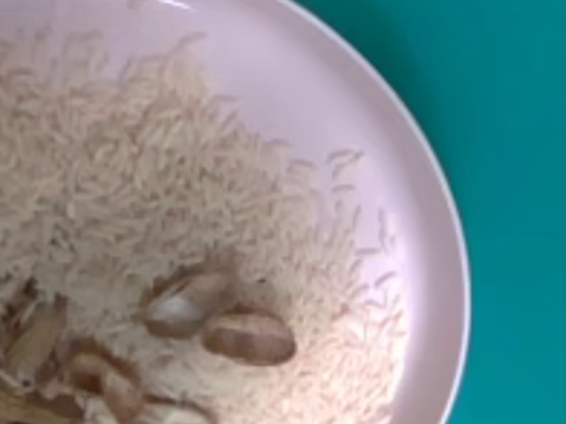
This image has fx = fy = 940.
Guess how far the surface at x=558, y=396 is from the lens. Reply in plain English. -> Seen from the camera, the surface at x=558, y=396 lies at a depth of 264 mm.
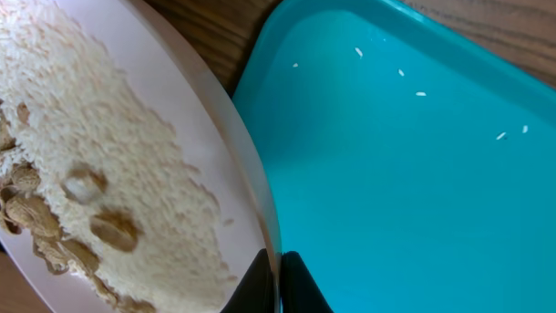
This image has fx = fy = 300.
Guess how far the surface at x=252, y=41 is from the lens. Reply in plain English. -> Seen from the camera, the surface at x=252, y=41 lies at a depth of 188 mm.
